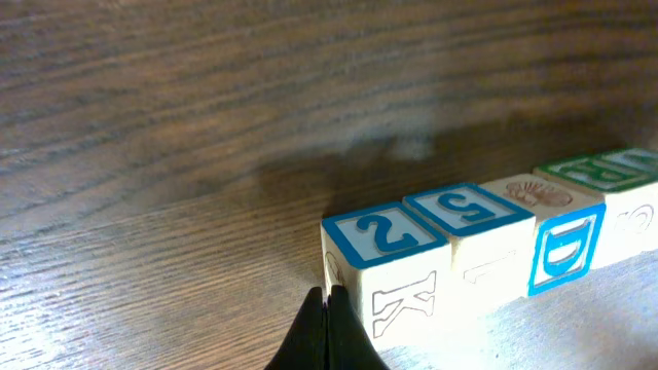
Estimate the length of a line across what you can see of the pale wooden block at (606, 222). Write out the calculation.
Actual size ≈ 4.2 cm
Endpoints: (594, 156), (614, 262)
Apparent size = √((614 - 594)² + (262 - 156)²) = 108 px
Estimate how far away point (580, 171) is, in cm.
12.4
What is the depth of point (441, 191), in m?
0.114
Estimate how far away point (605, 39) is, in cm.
12.3
